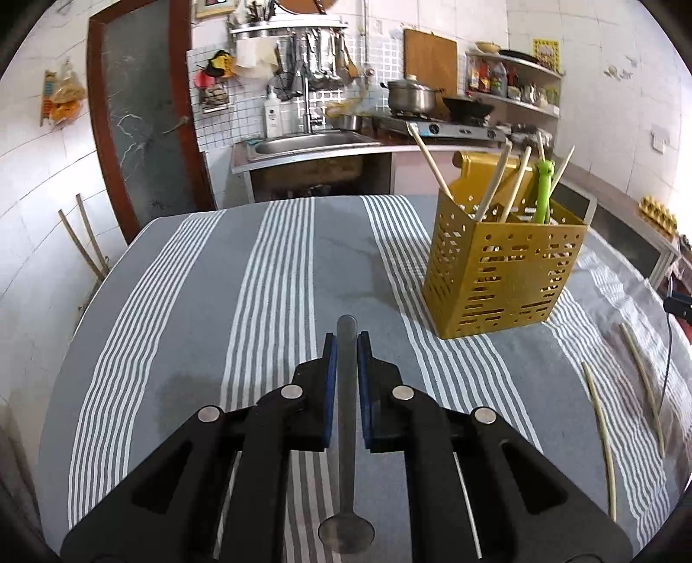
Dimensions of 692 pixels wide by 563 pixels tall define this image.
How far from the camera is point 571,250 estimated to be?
19.6cm

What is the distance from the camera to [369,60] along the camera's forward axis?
1.136 meters

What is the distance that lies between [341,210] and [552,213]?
34.1 cm

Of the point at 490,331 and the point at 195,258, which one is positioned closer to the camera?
the point at 490,331

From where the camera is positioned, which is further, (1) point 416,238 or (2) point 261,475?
(1) point 416,238

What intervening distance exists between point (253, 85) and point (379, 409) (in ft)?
4.894

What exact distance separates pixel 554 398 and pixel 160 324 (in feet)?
1.417

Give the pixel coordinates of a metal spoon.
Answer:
(347, 416)

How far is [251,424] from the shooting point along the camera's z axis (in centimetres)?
6.2

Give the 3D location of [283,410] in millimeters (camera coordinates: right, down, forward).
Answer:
(-18, 39, 69)

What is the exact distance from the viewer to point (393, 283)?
1.034 ft

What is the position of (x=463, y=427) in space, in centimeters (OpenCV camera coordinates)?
(3.5, 4.5, 6.4)

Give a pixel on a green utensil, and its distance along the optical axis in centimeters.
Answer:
(543, 191), 22.1 centimeters

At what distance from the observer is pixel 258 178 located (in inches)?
36.65

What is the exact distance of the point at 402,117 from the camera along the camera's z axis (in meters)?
1.095

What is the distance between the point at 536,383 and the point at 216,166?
154.4 cm

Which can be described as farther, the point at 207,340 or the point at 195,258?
the point at 195,258

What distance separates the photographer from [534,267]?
20.4 cm

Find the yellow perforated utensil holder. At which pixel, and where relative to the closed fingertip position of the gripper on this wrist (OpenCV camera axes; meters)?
[502, 269], offset (0.135, -0.041, 0.071)

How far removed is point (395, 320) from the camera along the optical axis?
27.2 centimetres
